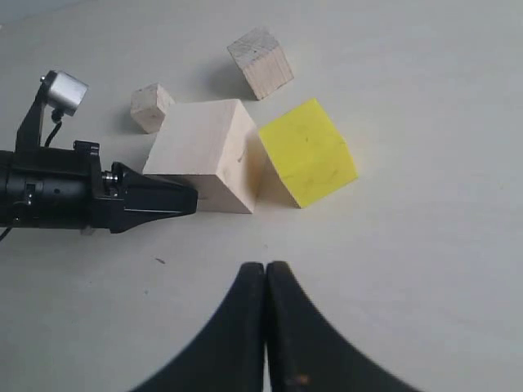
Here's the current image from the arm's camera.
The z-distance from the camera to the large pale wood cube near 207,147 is thirty-five centimetres.
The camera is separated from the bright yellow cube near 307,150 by thirty-three centimetres.
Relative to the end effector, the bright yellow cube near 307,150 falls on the right.
